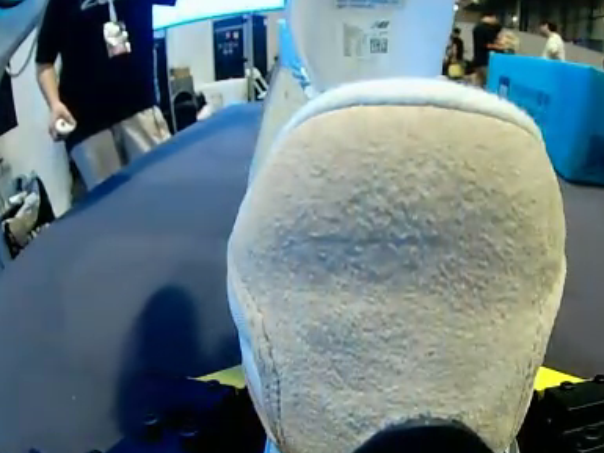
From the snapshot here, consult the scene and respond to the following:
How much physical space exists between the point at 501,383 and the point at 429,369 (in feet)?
0.06

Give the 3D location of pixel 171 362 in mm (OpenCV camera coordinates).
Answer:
(-72, 68, 154)

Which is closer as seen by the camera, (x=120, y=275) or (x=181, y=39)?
(x=120, y=275)

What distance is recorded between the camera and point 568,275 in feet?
0.53

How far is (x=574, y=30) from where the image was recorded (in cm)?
432.5

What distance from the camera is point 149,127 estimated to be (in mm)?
897

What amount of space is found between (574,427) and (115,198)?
1.501 feet

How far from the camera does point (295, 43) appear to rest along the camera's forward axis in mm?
134

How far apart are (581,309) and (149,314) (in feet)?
0.86

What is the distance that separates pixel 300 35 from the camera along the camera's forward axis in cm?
13.3

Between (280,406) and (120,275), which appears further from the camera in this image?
(120,275)

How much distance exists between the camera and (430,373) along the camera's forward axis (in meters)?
0.06

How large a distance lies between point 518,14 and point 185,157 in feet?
25.48

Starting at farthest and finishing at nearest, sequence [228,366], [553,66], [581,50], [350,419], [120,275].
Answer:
[581,50] > [553,66] > [120,275] > [228,366] > [350,419]

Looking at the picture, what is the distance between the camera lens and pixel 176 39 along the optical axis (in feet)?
12.68

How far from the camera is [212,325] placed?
175 millimetres

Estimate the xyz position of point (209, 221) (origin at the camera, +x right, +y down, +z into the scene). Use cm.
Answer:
(-8.2, -0.5, 28.2)

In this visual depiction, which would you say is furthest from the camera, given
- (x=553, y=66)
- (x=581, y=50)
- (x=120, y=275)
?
(x=581, y=50)

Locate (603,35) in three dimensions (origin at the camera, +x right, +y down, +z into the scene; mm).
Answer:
(5679, -4193, 3733)

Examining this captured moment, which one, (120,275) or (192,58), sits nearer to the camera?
(120,275)

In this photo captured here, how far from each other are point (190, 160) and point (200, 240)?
9.44 inches

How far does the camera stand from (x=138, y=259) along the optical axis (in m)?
0.24

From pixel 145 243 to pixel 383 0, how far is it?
0.25m
